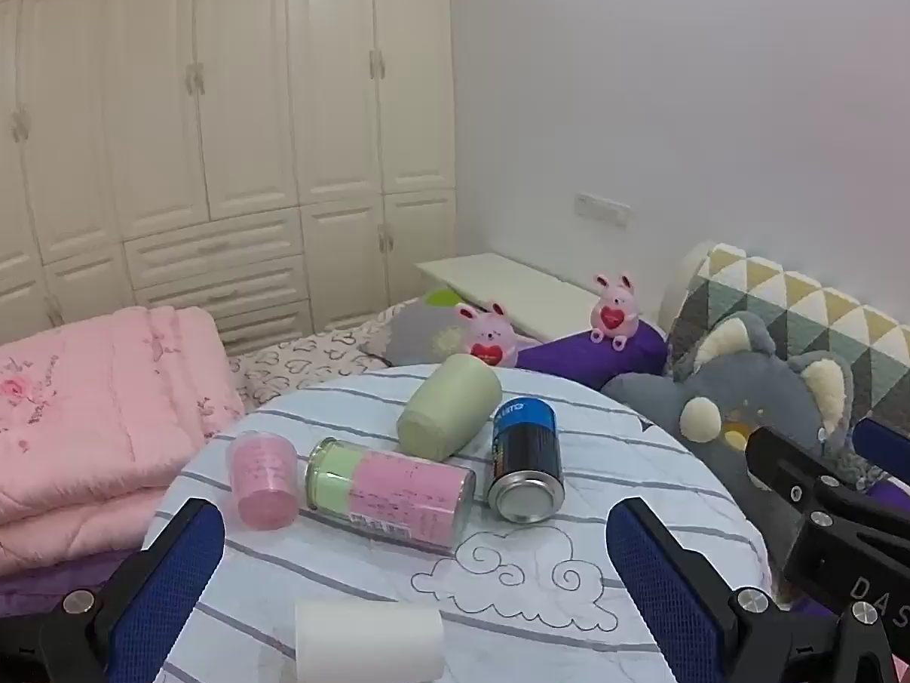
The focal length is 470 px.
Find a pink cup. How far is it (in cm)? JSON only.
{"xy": [261, 463], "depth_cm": 38.0}
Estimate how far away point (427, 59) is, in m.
1.84
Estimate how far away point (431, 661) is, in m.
0.24
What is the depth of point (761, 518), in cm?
64.3
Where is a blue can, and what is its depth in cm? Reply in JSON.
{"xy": [528, 486], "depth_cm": 36.0}
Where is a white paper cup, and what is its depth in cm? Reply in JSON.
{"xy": [353, 646], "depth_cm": 22.7}
